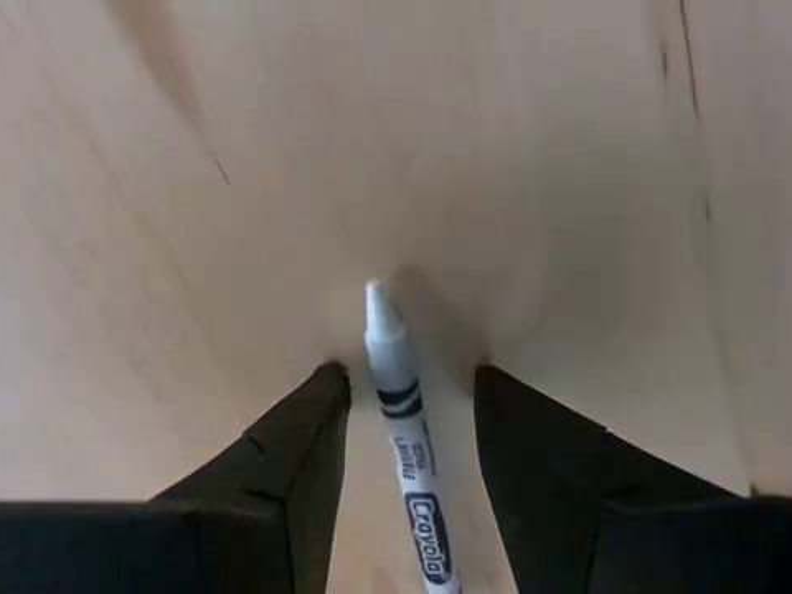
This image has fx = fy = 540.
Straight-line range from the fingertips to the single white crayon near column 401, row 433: 0.9 cm.
